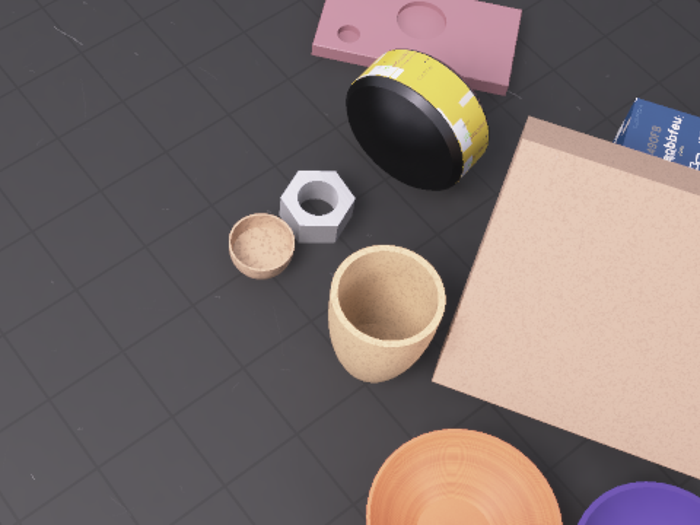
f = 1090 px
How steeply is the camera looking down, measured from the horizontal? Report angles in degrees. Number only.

61

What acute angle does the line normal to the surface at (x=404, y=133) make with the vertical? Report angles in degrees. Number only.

90

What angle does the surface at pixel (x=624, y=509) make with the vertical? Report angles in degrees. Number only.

41

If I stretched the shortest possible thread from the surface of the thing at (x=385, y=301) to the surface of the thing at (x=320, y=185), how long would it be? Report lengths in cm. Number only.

5

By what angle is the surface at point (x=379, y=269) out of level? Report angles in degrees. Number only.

87

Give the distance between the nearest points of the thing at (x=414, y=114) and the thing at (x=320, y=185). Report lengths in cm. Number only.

3

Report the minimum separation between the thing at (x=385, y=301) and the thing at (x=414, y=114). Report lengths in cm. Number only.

7

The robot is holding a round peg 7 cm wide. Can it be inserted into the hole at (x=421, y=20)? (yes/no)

no

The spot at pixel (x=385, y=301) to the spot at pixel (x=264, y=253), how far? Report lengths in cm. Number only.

8

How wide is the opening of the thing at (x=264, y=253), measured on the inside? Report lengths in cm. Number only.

4

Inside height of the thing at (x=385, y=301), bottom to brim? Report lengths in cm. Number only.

7

